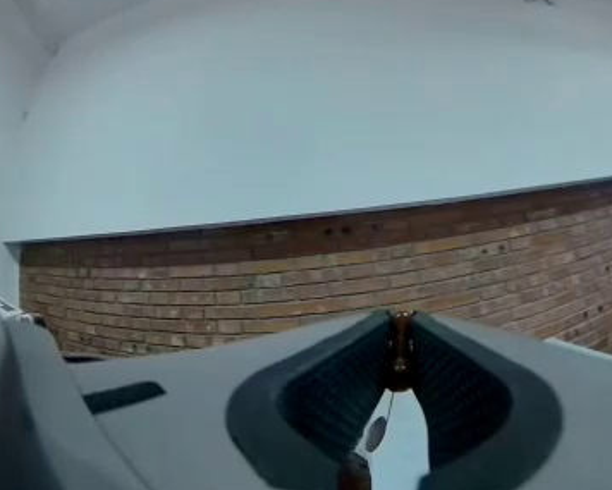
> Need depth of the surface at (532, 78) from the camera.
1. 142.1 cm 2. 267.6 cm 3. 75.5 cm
3.
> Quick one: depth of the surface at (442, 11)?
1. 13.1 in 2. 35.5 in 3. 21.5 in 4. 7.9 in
2.
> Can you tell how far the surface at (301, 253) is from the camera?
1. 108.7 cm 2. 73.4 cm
1.
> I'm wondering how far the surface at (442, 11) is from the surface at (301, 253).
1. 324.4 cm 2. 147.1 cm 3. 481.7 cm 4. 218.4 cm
2.
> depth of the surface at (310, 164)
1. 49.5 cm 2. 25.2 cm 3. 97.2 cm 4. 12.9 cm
3.
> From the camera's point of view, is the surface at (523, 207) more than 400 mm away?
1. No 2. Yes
2.
